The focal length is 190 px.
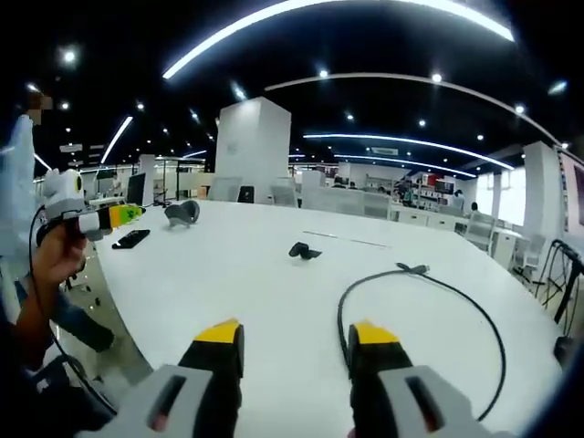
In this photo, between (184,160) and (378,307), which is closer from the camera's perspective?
(378,307)

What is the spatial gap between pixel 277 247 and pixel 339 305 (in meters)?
0.259

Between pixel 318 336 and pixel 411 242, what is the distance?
22.46 inches

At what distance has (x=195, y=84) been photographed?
213.7cm

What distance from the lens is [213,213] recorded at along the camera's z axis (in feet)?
3.098

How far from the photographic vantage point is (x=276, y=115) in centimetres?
297.7

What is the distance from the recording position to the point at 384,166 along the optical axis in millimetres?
5012

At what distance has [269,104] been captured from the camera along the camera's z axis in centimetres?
273.1

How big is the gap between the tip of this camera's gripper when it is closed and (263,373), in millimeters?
73

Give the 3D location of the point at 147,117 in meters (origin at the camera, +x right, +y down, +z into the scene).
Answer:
(-3.236, -2.555, 2.739)

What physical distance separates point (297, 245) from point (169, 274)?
0.247m

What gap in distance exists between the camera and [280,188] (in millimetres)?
2765

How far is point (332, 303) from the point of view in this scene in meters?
0.243

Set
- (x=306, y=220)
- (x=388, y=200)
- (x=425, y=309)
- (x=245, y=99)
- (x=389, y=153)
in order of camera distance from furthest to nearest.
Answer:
(x=389, y=153) > (x=245, y=99) > (x=388, y=200) > (x=306, y=220) > (x=425, y=309)

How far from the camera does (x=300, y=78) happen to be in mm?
2202

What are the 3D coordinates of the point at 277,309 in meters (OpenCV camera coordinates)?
(-0.019, 0.095, 0.223)

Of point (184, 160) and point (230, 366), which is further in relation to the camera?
point (184, 160)

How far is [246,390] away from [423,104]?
4057 mm

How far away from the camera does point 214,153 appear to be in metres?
3.304

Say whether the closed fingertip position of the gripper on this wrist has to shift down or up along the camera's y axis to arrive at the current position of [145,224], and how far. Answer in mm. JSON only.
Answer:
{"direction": "up", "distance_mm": 86}

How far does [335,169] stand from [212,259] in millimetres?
5244

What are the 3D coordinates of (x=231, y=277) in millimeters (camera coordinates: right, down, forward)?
(-101, 74, 295)

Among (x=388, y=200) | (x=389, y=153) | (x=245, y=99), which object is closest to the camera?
(x=388, y=200)

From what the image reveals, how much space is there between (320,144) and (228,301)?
18.275ft

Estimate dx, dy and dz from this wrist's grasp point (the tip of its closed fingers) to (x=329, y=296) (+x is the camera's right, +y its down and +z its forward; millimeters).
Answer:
(41, 36, 134)

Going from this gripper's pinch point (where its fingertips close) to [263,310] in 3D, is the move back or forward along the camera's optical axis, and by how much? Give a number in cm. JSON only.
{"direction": "forward", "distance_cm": 9.1}
